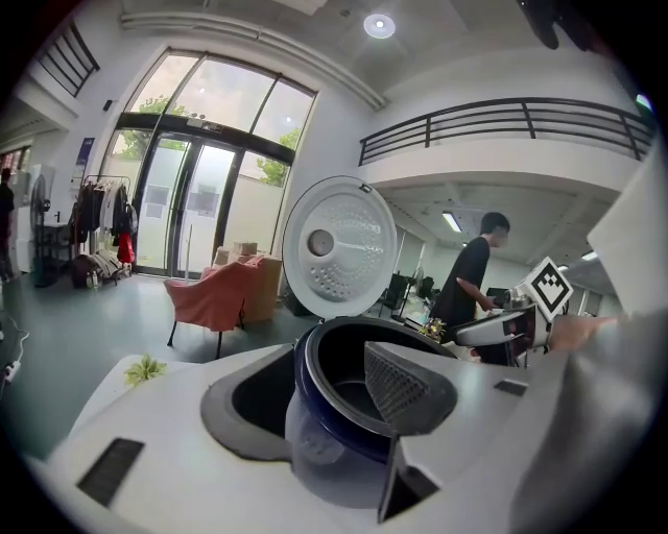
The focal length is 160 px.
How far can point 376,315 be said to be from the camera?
3575mm

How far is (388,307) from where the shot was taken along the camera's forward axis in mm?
4270

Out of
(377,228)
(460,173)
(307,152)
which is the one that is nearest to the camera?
(377,228)

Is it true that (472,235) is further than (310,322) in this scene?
Yes

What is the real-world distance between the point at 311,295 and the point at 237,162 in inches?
121.29

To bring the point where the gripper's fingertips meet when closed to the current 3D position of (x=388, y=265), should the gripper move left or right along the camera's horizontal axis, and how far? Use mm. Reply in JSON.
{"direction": "right", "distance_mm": 134}

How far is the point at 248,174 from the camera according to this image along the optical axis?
7.763 feet

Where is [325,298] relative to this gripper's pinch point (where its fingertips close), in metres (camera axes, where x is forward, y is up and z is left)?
(0.174, -0.005, 0.014)

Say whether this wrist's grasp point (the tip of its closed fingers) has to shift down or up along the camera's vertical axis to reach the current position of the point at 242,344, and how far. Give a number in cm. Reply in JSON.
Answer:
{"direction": "down", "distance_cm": 69.9}

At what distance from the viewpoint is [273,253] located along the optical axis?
2783 millimetres

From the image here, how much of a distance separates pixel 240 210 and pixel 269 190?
0.646m

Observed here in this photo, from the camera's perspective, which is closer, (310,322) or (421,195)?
(310,322)

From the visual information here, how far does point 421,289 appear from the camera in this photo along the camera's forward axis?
6.072 metres

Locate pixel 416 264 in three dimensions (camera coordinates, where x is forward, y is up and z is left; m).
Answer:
(5.696, 0.109, -3.470)

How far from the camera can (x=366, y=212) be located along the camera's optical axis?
0.306 metres

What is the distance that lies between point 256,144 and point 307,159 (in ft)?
3.182

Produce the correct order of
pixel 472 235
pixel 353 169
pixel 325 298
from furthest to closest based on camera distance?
pixel 472 235
pixel 353 169
pixel 325 298

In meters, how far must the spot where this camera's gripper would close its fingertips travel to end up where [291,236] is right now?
0.160

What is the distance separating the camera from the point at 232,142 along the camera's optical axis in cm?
200.1

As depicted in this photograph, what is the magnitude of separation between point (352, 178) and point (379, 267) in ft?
0.657

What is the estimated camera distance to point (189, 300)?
3.031 ft

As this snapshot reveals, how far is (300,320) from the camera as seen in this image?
2099 millimetres

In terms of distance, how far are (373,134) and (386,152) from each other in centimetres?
73.6

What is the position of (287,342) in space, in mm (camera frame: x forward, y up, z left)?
(1576, -818, 443)

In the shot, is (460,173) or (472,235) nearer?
(460,173)

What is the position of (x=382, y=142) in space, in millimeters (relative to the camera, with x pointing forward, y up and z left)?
(2586, 2523, -1087)

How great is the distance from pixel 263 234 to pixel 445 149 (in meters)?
3.135
